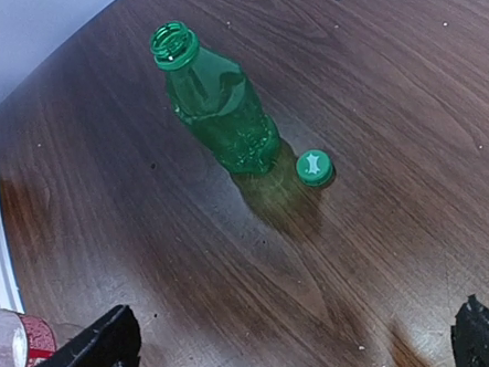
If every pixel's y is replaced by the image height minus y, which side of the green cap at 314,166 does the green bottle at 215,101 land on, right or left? left
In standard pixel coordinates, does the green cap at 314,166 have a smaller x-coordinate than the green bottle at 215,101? no
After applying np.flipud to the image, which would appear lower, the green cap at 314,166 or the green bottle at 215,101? the green bottle
